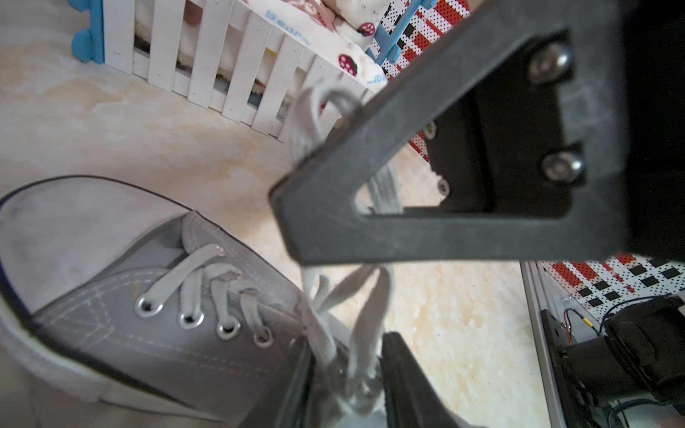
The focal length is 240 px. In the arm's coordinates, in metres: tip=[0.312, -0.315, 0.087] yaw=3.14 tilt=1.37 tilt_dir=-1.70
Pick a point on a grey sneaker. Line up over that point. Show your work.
Grey sneaker: pixel (148, 314)
Spot straight below the gripper: (346, 347)
Offset right in the image ~ -0.072 m
Offset up in the image ~ 0.009 m
Image right, in the arm's axes = (cos(yaw), sin(yaw)) = (cos(3.14), sin(3.14)) = (-1.000, 0.002)
Image up, in the arm's axes = (-sin(yaw), cos(yaw)) = (-0.002, -1.000)
Move = offset right * image right + offset up * image up = -0.072 * (-1.000, 0.002) + 0.009 * (-0.002, -1.000) = (0.072, -0.009) m
Goal = tip + move = (0.312, -0.315) + (0.072, -0.009) = (0.384, -0.324) m
Length of the move = sqrt(0.072**2 + (-0.009)**2) = 0.073 m
Lined up before moving (within 0.02 m)? 0.073 >= 0.02, so no
